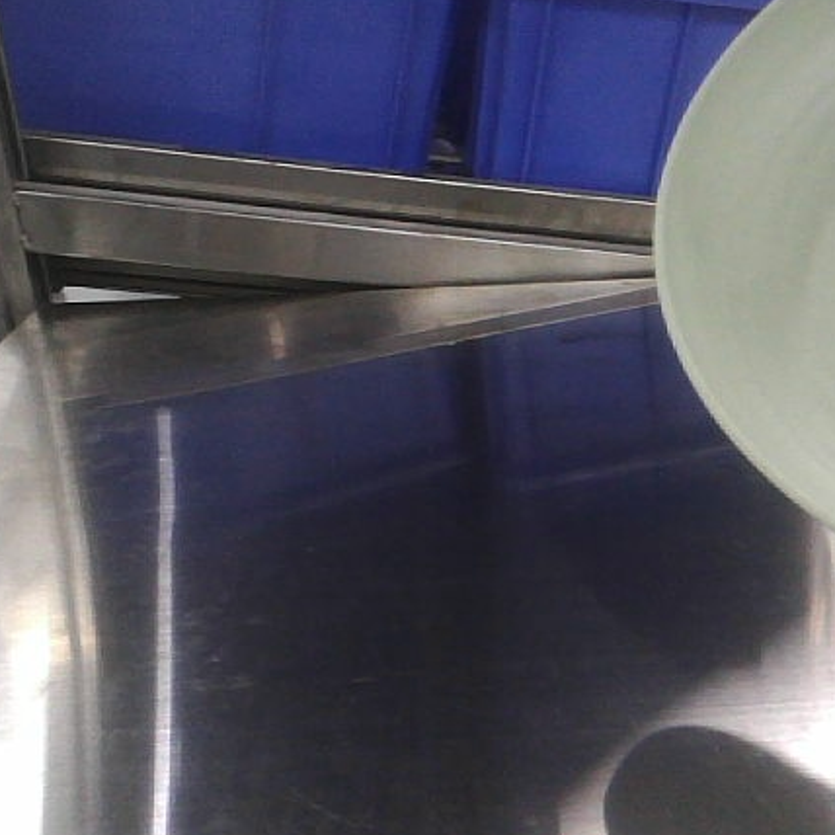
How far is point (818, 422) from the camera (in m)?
0.25
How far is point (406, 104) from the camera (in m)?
0.74
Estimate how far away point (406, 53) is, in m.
0.73
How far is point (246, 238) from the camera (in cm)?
62.9
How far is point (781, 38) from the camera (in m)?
0.29
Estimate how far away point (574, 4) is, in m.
0.67
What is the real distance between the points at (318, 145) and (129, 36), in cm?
15.2
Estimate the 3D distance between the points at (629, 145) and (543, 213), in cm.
8.9
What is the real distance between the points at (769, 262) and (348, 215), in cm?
44.6
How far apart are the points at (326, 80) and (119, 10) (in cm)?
15.1
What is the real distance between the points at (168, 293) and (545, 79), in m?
0.32
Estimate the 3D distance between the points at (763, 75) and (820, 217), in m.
0.05
